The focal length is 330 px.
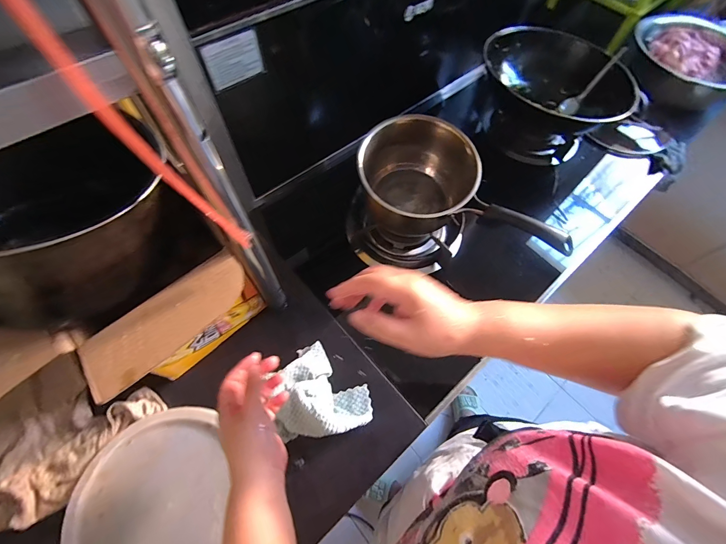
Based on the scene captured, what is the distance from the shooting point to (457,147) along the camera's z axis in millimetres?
543

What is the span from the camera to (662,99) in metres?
0.82

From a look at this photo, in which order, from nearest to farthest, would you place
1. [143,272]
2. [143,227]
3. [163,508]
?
[143,227] → [143,272] → [163,508]

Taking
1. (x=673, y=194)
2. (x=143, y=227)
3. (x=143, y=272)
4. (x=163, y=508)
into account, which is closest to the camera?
(x=143, y=227)

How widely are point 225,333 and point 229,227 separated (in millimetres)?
259

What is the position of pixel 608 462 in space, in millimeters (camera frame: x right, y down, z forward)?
(152, 117, 196)

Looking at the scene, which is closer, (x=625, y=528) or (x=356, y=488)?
(x=625, y=528)

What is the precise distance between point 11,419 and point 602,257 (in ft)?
6.56

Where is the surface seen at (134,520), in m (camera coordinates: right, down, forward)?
(-0.296, 0.323, 0.423)

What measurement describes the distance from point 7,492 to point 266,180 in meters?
0.68

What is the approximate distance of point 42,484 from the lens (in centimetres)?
42.9

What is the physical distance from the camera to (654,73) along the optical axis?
31.32 inches

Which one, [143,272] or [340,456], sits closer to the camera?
[143,272]

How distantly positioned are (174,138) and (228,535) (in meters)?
0.33

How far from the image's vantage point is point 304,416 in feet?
1.50

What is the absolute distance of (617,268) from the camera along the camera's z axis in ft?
5.09

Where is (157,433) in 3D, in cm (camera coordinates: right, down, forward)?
(-29.1, 22.9, 46.4)

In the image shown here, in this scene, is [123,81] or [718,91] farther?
[718,91]

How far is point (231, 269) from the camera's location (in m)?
0.37

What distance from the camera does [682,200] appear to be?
129.4 centimetres

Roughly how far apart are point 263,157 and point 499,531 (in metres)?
0.82

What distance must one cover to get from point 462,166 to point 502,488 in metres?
0.47

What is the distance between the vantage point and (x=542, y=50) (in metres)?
0.75
